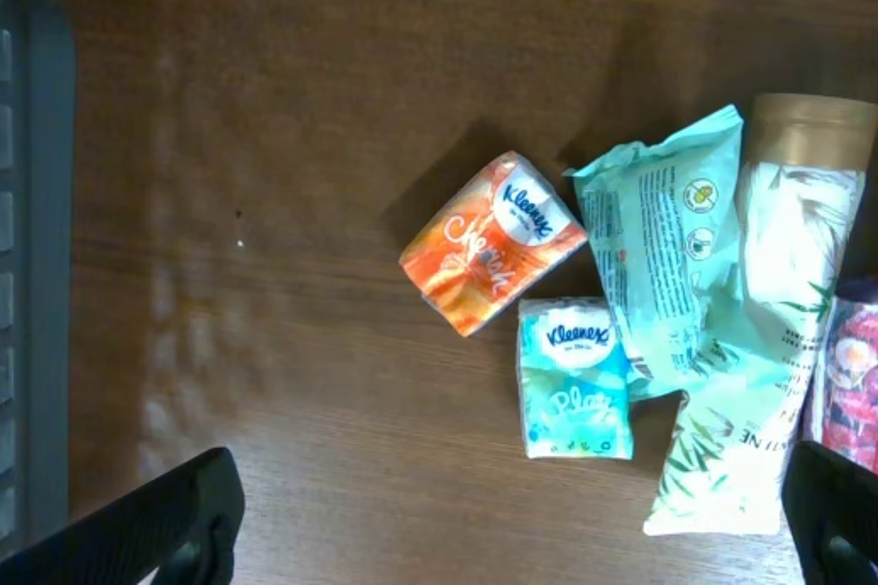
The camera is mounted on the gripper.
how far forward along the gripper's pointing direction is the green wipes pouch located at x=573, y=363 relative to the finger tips 14.0 cm
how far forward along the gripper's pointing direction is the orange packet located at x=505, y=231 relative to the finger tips 16.3 cm
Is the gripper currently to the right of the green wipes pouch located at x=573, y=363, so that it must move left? nope
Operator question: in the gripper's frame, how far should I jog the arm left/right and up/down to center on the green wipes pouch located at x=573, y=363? right: 2.6 cm, down: 7.3 cm
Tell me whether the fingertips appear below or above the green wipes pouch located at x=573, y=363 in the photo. below
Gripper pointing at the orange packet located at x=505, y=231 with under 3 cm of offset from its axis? yep
